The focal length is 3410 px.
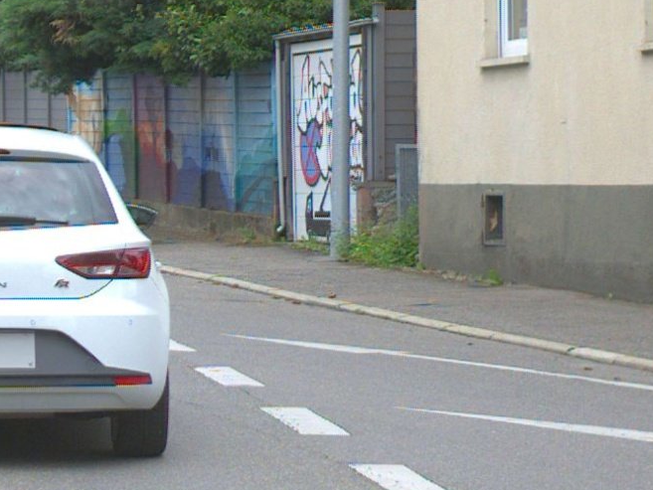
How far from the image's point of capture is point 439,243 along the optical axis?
114 feet

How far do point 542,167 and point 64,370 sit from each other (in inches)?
704

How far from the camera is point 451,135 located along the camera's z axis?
33.7m

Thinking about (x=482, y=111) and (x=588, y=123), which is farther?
(x=482, y=111)

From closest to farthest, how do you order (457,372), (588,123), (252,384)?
1. (252,384)
2. (457,372)
3. (588,123)

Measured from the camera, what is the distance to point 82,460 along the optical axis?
15.0 metres

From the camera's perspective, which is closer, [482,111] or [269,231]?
[482,111]

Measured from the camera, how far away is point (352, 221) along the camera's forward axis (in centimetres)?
3792

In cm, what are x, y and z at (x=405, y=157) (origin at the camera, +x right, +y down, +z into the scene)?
(83, -91, 3598)

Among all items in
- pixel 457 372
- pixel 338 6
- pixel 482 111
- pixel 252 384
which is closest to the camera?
pixel 252 384

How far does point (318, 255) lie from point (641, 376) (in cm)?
1452

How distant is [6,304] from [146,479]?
1040 mm

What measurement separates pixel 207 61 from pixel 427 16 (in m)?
5.16

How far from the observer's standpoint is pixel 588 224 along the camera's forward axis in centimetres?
3010

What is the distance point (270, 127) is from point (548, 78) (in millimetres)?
10240

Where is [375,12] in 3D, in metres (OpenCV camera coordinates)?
(0.51, -2.41, 35.69)

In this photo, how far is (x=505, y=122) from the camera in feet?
106

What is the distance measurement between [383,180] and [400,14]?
2.97 m

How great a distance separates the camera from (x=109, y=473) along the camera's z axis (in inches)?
567

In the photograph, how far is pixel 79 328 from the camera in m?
13.7

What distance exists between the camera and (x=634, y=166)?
29.1 meters

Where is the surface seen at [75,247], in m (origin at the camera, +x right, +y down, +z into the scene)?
(-1.02, 0.01, 13.77)

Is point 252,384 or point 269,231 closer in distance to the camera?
point 252,384
